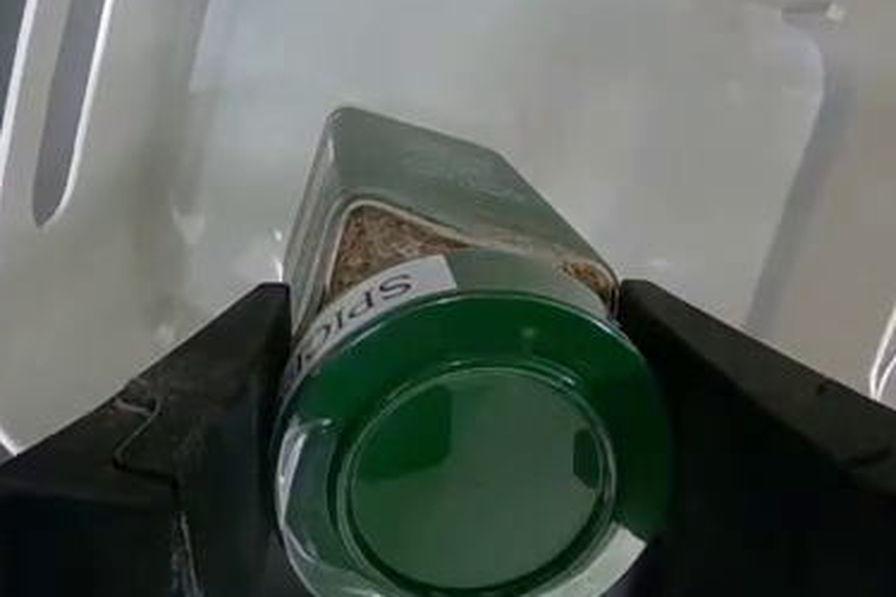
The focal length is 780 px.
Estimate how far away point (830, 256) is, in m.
0.199
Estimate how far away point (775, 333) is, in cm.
21.4
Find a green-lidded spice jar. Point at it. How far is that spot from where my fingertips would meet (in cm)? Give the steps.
Where the fingertips would meet: pixel (470, 320), depth ≈ 10.9 cm
Green-lidded spice jar: pixel (471, 447), depth ≈ 8.3 cm
Ahead = object depth − fingertip depth = 8.3 − 10.9 = -2.6 cm
Right of the fingertips ≈ -0.2 cm
Down from the fingertips ≈ 0.9 cm
Total distance = √(ahead² + right² + down²) = √((-2.6)² + (-0.2)² + 0.9²) = 2.8 cm
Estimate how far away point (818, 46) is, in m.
0.211
